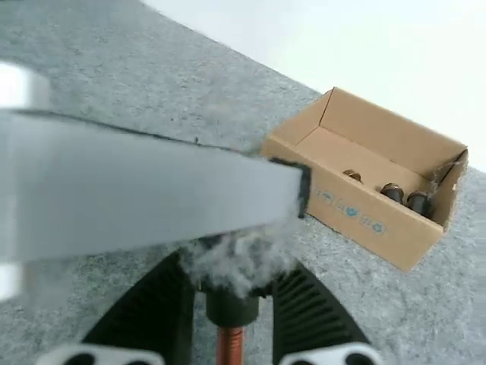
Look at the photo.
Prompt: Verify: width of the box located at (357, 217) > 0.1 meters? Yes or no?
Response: Yes

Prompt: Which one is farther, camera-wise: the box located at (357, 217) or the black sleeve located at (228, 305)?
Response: box

